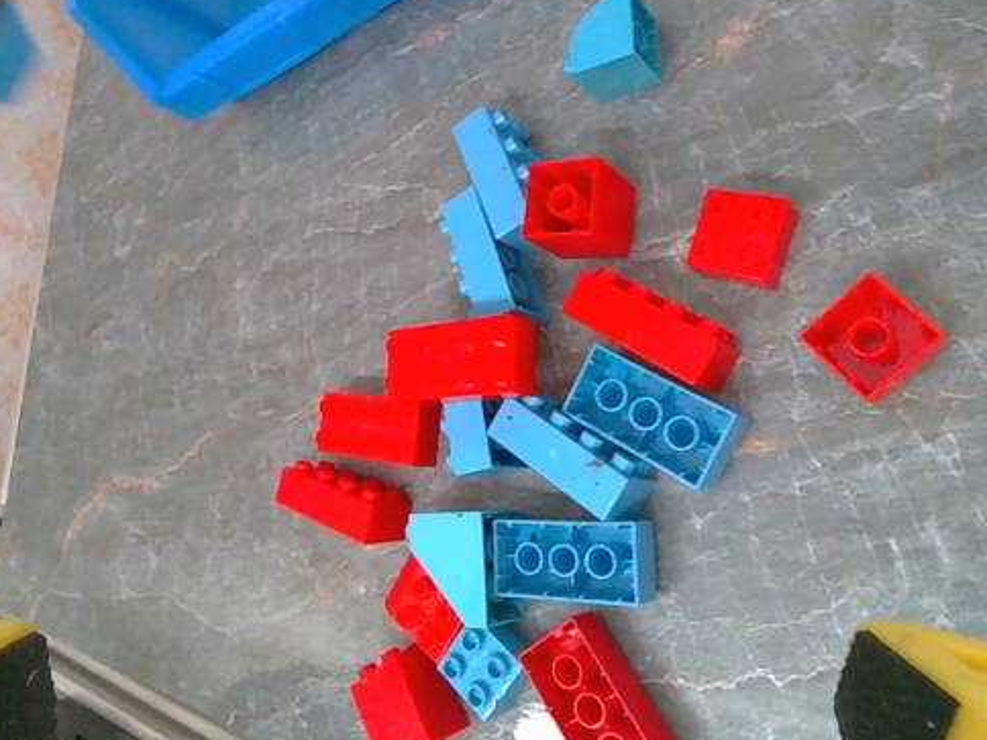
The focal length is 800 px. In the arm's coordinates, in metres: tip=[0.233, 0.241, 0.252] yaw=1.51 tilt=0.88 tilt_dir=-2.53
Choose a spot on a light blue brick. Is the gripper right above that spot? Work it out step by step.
Light blue brick: at (661, 423)
Spot straight below the gripper: (851, 558)
Offset right in the picture ≈ -0.058 m
Offset up in the picture ≈ 0.050 m
Picture right, in the arm's axes = (cos(yaw), sin(yaw)) = (cos(1.51), sin(1.51)) = (0.061, 0.998)
Picture up, in the arm's axes = (-sin(yaw), cos(yaw)) = (-0.998, 0.061)
Move = offset right × picture right + offset up × picture up = -0.058 × (0.061, 0.998) + 0.050 × (-0.998, 0.061) = (-0.053, -0.055) m
New position = tip + move = (0.233, 0.241) + (-0.053, -0.055) = (0.180, 0.186) m
Length of the move = √((-0.053)² + (-0.055)²) = 0.076 m
Lined up (within 0.02 m)? 0.076 ≥ 0.02, so no
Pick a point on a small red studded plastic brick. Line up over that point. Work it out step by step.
Small red studded plastic brick: at (869, 337)
Spot straight below the gripper: (851, 558)
Offset right in the picture ≈ 0.017 m
Offset up in the picture ≈ 0.074 m
Picture right, in the arm's axes = (cos(yaw), sin(yaw)) = (cos(1.51), sin(1.51)) = (0.061, 0.998)
Picture up, in the arm's axes = (-sin(yaw), cos(yaw)) = (-0.998, 0.061)
Move = offset right × picture right + offset up × picture up = 0.017 × (0.061, 0.998) + 0.074 × (-0.998, 0.061) = (-0.073, 0.021) m
New position = tip + move = (0.233, 0.241) + (-0.073, 0.021) = (0.160, 0.262) m
Length of the move = √((-0.073)² + 0.021²) = 0.076 m
Lined up already (within 0.02 m)? 0.076 ≥ 0.02, so no
